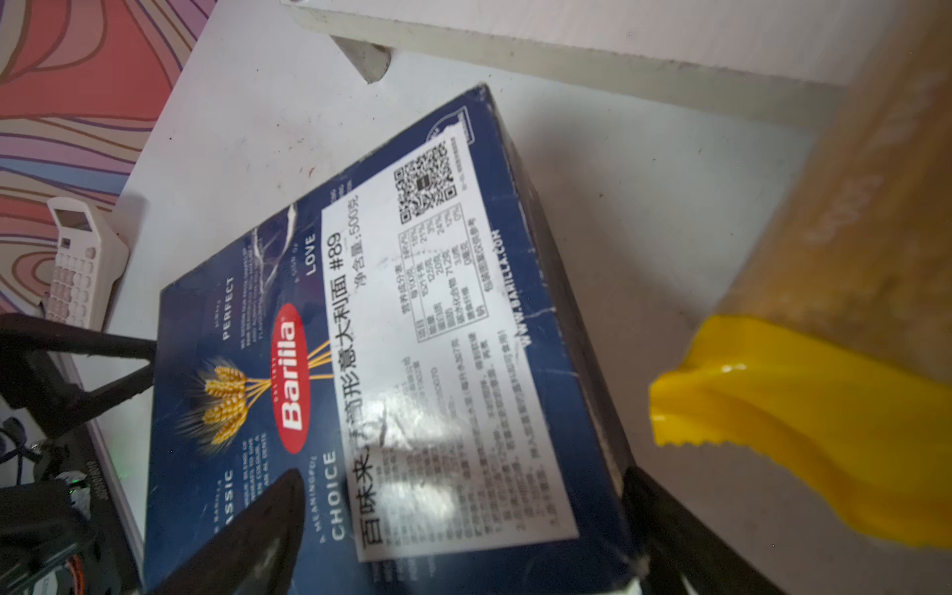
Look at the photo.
Quick one: lateral offset from the jaws to the white calculator @ (90, 253)?
Left 373 millimeters.
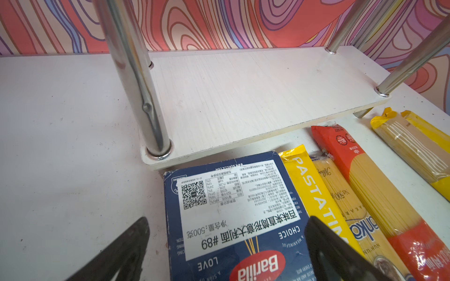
Quick one: lateral offset from the jaws to the wide Barilla box @ (236, 214)?
Right 10 millimeters.
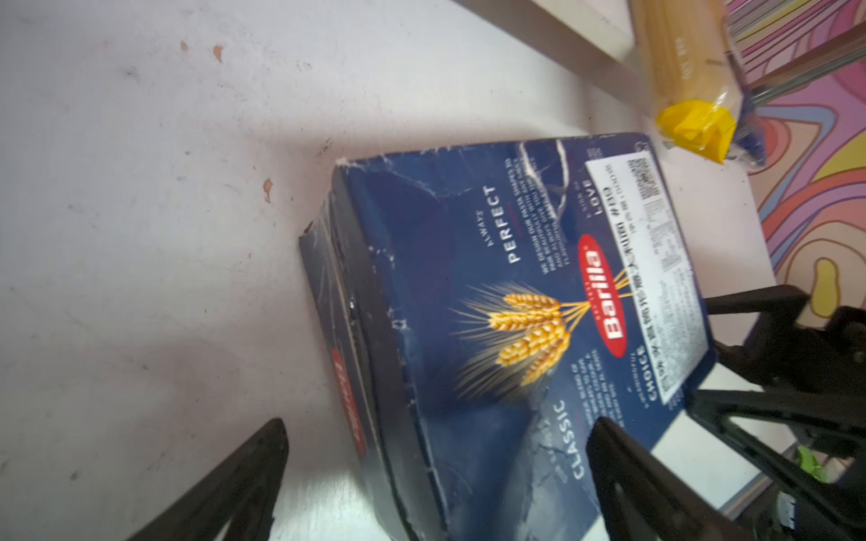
Quick one: lateral offset from the jaws to the wide Barilla box @ (509, 303)?
Right 27 millimeters.
